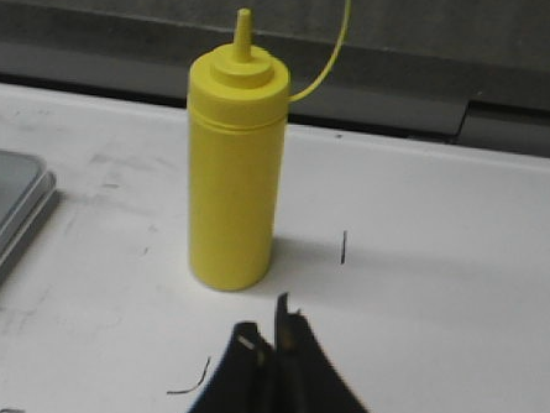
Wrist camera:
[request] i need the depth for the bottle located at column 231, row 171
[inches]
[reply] 14.4 inches.
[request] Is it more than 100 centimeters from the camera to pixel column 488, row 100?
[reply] No.
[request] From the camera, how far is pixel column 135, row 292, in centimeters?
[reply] 44.0 centimeters.
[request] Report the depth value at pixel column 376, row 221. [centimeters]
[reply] 52.2 centimeters.
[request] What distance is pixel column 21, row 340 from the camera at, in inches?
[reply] 15.8 inches.
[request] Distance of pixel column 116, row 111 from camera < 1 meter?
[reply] Yes.
